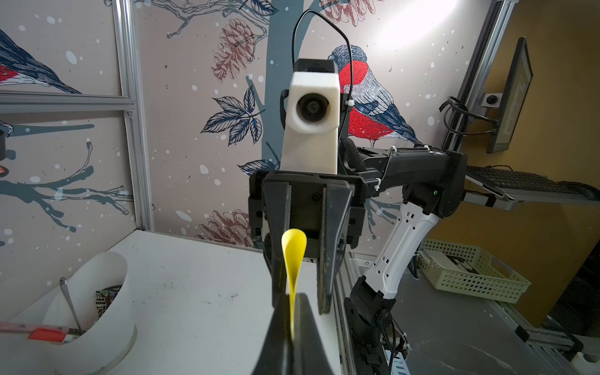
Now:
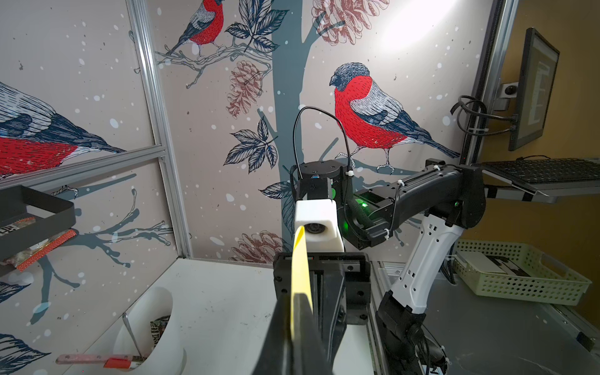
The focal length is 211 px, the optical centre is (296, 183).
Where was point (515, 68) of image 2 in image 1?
[496, 80]
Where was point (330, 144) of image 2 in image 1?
hidden
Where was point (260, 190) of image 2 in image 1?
[238, 165]
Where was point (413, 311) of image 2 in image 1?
[384, 296]
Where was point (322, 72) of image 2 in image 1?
[320, 49]
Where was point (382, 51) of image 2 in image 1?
[382, 39]
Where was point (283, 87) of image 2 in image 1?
[277, 58]
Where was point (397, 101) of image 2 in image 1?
[389, 94]
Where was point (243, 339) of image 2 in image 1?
[205, 318]
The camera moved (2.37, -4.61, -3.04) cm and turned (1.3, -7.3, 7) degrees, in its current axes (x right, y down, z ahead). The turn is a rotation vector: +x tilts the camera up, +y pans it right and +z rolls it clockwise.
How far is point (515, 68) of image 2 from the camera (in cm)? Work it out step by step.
Same point in image 1: (496, 80)
Lens distortion: small, but non-square pixels can throw off triangulation
Depth ~ 57.5 cm
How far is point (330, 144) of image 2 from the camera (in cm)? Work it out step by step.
Same point in image 1: hidden, so can't triangulate
Depth ~ 71.0 cm
